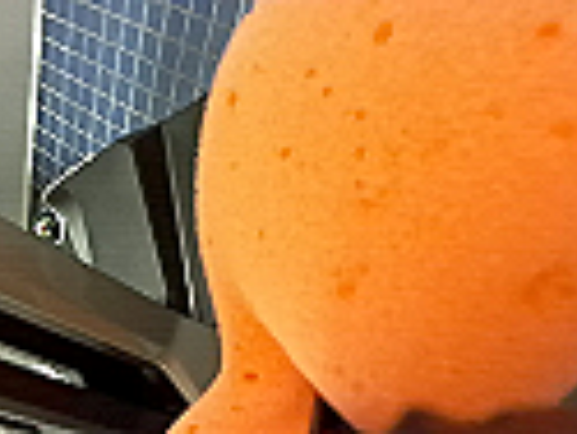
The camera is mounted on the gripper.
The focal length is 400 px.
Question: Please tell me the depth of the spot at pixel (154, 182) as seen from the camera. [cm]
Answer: 44.7 centimetres

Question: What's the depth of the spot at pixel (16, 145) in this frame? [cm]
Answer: 96.6 centimetres

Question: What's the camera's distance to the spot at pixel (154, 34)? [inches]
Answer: 28.6 inches

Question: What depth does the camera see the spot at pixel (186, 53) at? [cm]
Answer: 69.9 centimetres

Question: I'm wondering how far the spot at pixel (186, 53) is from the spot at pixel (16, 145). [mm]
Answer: 559 millimetres

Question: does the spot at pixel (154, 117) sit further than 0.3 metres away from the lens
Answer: yes

